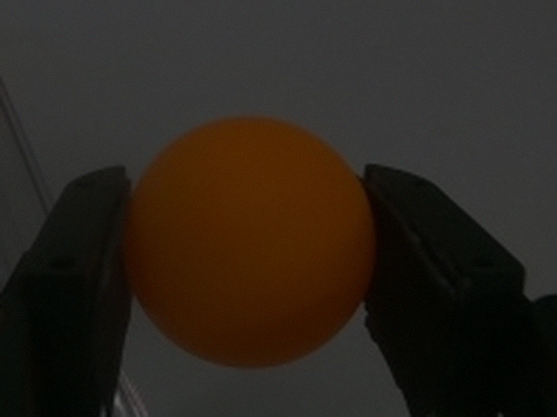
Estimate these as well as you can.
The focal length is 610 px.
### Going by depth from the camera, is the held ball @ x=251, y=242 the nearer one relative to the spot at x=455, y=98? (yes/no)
yes

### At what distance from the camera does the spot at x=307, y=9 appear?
about 325mm

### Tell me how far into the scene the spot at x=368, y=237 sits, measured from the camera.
about 83mm

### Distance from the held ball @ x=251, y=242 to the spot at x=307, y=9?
about 278mm

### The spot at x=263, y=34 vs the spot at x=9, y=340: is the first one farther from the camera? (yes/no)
yes

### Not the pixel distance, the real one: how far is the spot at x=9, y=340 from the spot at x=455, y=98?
about 300mm

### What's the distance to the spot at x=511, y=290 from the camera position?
about 72mm

